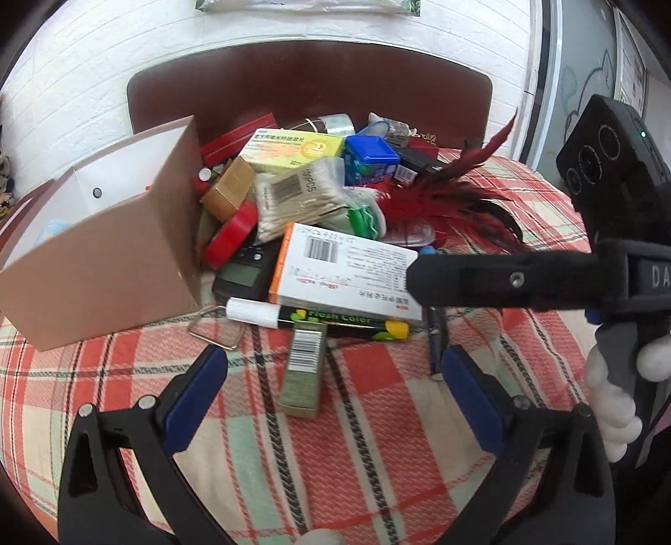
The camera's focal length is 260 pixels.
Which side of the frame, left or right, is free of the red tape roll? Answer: right
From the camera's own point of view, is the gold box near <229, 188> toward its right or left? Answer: left
